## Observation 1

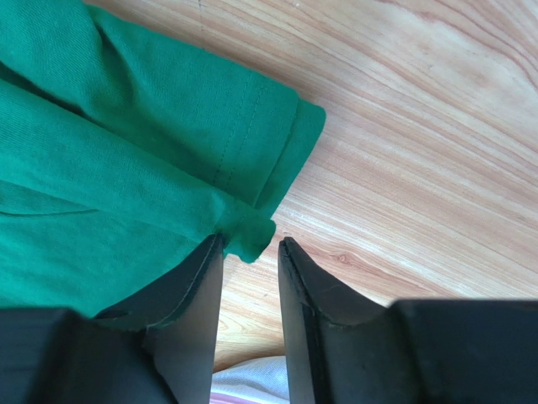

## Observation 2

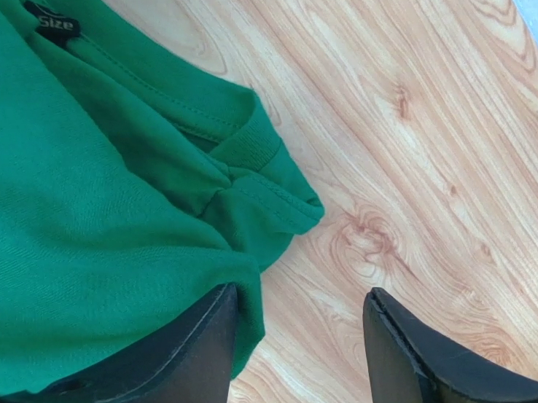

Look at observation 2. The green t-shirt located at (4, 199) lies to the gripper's left.
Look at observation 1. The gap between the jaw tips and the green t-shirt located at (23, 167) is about 92mm.
